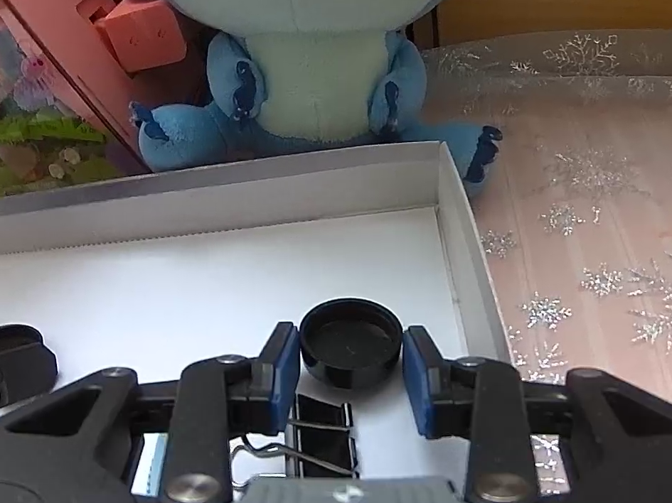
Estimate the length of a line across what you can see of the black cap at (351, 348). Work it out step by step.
True size ≈ 2.8 cm
Opposite edges: (351, 298), (351, 388)
Size in pixels = 388 − 298 = 90 px
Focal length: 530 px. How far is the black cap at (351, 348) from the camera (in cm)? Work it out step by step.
Distance from the camera = focal length × true size / size in pixels = 530 × 2.8 / 90 = 16.5 cm
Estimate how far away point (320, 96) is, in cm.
21.4
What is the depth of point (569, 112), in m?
0.262
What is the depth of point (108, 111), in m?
0.237
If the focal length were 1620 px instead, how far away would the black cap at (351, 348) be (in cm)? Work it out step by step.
Distance from the camera = focal length × true size / size in pixels = 1620 × 2.8 / 90 = 50.4 cm
